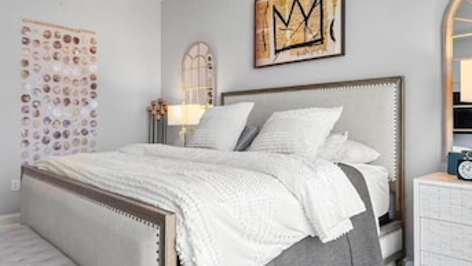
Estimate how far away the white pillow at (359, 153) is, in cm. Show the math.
Edge pixels: (343, 147), (378, 159)
Physical size: about 26.5 cm
Size in pixels = sqrt((378 - 343)^2 + (159 - 147)^2) = 37 px
Focal length: about 380 px
Depth = focal length * physical size / size in pixels = 380 * 26.5 / 37 = 272.2 cm
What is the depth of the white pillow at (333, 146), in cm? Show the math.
Edge pixels: (341, 133), (328, 160)
Physical size: about 22.0 cm
Size in pixels = sqrt((341 - 328)^2 + (160 - 133)^2) = 30 px
Depth = focal length * physical size / size in pixels = 380 * 22.0 / 30 = 278.7 cm
